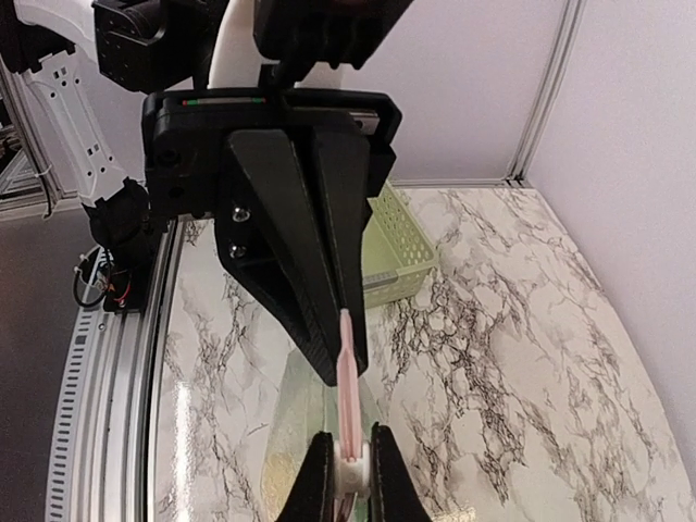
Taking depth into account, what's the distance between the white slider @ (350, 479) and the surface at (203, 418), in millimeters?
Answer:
Around 367 mm.
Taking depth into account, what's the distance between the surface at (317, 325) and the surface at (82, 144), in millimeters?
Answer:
Around 417 mm.
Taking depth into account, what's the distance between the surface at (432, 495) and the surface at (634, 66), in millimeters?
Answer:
Around 692 mm.
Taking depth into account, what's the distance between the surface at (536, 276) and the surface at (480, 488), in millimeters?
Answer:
Around 355 mm.
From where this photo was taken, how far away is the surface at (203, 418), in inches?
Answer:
It's 15.3 in away.
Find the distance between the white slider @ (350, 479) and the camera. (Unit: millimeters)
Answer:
Estimated at 84 mm.
